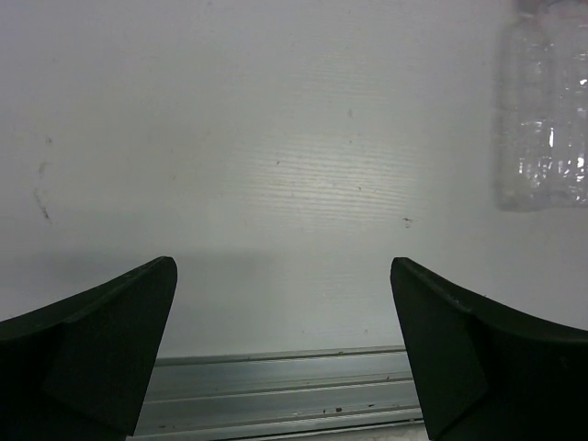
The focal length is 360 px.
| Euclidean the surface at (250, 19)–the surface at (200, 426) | 13.3 inches |
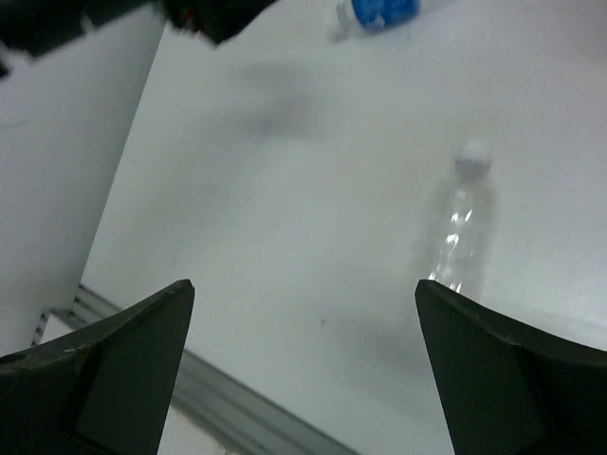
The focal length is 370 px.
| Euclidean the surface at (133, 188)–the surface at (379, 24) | 20.9 inches |
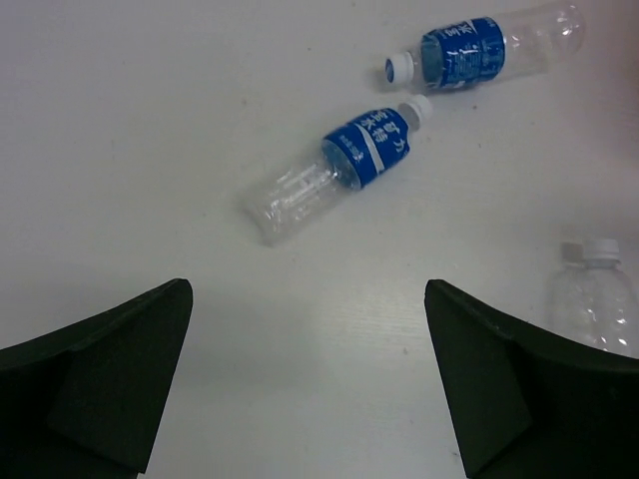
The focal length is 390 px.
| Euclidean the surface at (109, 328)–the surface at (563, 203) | 18.5 inches |
